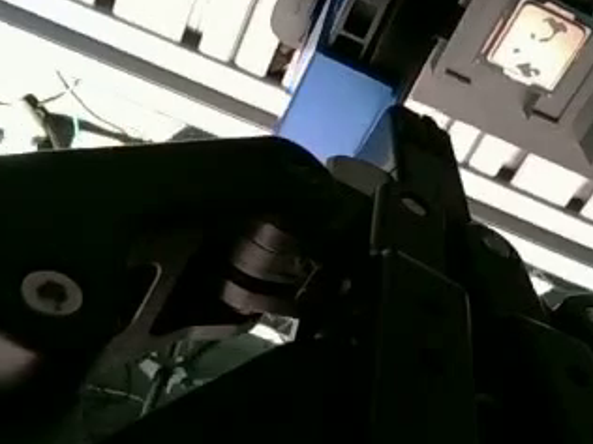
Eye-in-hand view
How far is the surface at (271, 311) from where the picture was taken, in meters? 0.113 meters.
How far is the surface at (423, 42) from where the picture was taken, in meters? 0.162 meters.
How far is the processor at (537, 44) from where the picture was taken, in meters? 0.295 meters.
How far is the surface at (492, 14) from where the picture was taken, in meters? 0.294 meters.
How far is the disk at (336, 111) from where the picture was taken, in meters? 0.169 meters.
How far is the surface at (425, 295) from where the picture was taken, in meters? 0.095 meters.
